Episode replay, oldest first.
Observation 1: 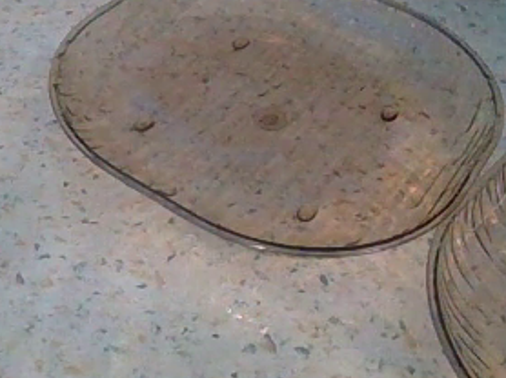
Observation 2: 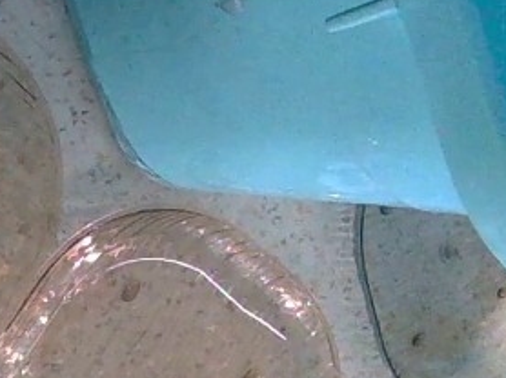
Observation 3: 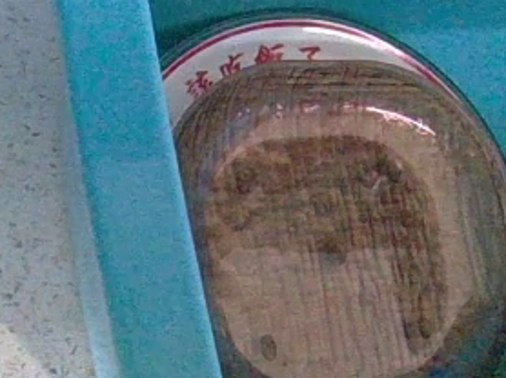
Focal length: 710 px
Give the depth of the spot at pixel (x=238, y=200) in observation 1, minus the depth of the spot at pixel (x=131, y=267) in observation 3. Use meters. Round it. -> 0.13
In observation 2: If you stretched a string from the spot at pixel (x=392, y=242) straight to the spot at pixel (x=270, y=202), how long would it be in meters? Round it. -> 0.07
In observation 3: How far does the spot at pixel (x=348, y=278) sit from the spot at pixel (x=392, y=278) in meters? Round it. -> 0.02
